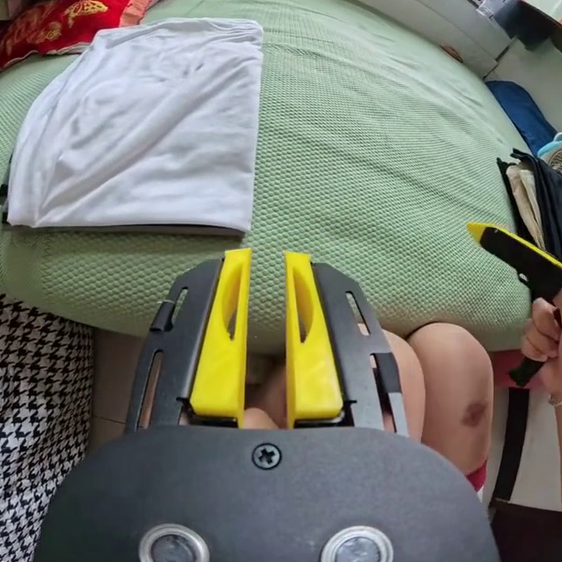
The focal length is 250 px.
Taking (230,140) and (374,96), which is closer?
(230,140)

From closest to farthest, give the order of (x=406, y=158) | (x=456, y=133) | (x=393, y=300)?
(x=393, y=300) → (x=406, y=158) → (x=456, y=133)

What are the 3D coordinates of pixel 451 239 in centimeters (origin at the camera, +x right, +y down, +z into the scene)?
(27.6, -6.2, 34.5)

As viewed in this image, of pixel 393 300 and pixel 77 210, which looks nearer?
pixel 77 210

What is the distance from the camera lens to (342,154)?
331mm

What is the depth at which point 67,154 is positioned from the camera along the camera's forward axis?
0.584 feet

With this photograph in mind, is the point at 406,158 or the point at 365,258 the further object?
the point at 406,158

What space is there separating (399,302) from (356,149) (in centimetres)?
23.6

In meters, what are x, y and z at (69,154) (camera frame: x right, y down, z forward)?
(-0.219, -0.127, 0.179)

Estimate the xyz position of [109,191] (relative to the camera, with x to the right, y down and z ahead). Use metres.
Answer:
(-0.175, -0.089, 0.207)

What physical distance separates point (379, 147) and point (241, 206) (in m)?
0.271

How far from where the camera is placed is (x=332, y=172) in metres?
0.319

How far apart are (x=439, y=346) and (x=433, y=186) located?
275 millimetres

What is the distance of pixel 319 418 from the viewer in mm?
65

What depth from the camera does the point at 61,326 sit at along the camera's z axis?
35.6 centimetres

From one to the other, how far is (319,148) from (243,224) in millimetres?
172

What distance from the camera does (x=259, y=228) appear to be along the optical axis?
0.895 feet

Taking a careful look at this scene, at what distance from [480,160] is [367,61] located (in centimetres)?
37.8

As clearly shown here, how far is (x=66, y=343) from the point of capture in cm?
37.7

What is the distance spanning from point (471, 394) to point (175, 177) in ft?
1.370

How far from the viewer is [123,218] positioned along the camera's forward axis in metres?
0.211

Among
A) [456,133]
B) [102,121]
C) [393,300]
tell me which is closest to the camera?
[102,121]

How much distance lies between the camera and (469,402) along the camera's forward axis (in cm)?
22.8
